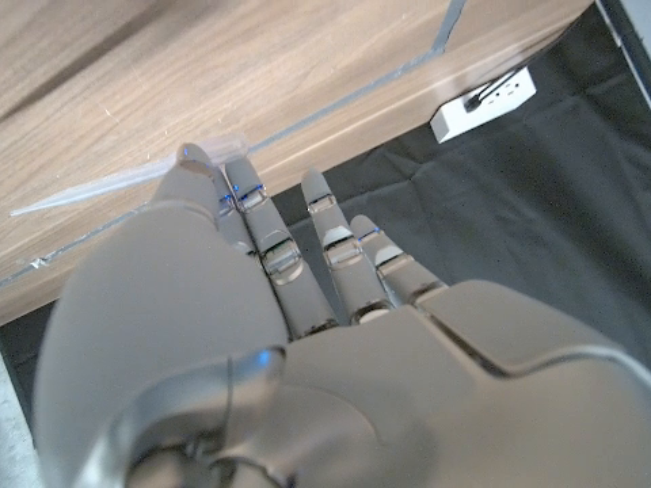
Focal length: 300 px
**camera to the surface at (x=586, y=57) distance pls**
23.1 inches.

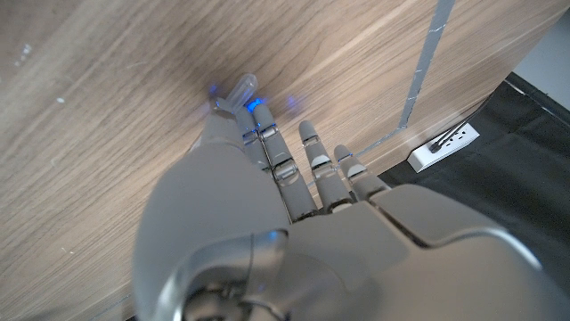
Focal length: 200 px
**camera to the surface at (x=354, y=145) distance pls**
12.5 inches.

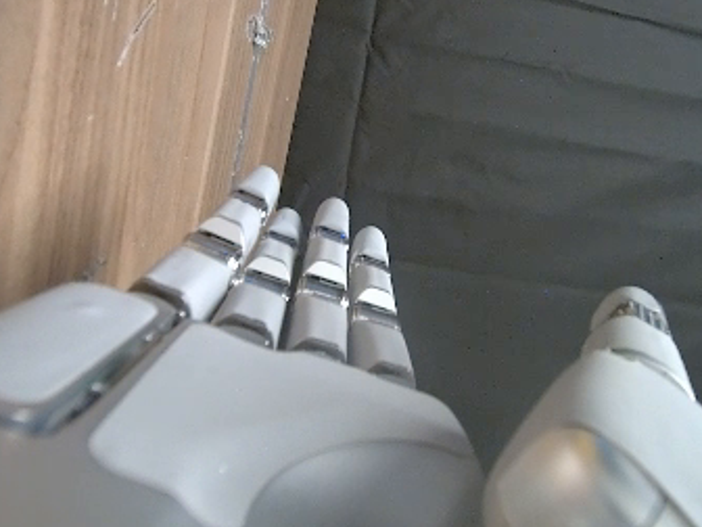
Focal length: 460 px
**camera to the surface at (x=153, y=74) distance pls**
8.9 inches.

